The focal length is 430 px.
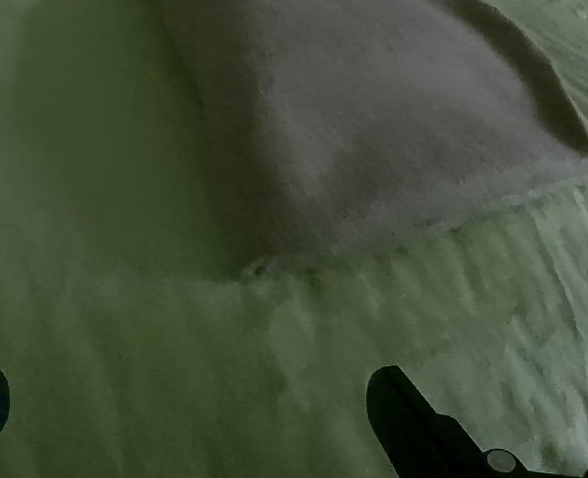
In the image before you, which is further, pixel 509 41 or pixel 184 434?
pixel 509 41

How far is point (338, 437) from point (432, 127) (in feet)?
0.46

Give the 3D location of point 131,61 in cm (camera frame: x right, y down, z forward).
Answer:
(-10.1, -11.7, 25.2)

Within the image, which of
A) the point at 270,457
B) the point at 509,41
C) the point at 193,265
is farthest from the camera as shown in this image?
the point at 509,41

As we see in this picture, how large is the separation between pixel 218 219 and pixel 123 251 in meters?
0.05

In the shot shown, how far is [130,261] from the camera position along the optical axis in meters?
0.18

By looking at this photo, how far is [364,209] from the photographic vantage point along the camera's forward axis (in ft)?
0.56

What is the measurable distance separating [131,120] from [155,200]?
0.06 m

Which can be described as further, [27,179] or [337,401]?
[27,179]

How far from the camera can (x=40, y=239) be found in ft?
0.61

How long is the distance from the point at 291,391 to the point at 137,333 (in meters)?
0.07

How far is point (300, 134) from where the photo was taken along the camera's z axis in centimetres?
17.9

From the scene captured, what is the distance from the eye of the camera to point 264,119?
0.18 m

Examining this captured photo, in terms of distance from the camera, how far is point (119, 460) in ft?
0.46

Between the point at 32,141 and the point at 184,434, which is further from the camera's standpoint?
the point at 32,141

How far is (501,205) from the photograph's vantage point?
20.9 centimetres

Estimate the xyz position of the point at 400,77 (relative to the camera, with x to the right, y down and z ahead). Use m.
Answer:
(0.056, -0.078, 0.201)

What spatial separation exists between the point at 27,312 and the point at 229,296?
92 millimetres

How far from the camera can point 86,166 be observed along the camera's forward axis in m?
0.21

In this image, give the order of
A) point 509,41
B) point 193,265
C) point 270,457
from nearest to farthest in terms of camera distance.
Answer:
point 270,457
point 193,265
point 509,41

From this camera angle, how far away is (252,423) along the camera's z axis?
0.505 feet

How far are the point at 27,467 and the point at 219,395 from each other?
0.280ft

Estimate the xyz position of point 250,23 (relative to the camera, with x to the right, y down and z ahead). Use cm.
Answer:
(-1.8, -10.9, 20.1)
